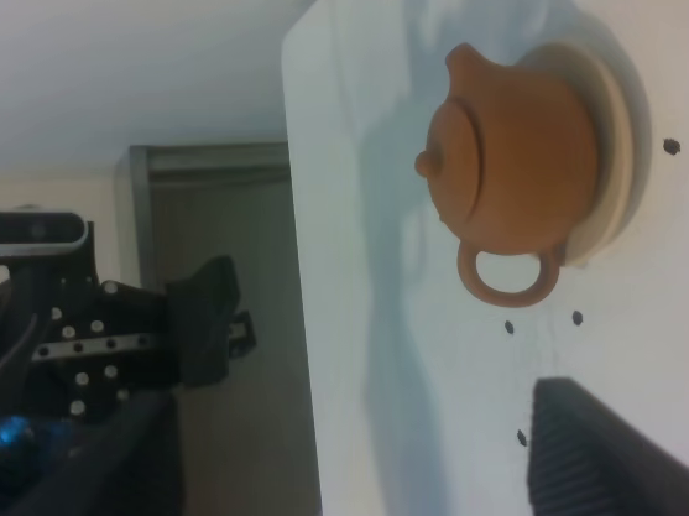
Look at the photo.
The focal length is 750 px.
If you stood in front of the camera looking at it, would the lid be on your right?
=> no
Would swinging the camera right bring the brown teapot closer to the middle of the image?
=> yes
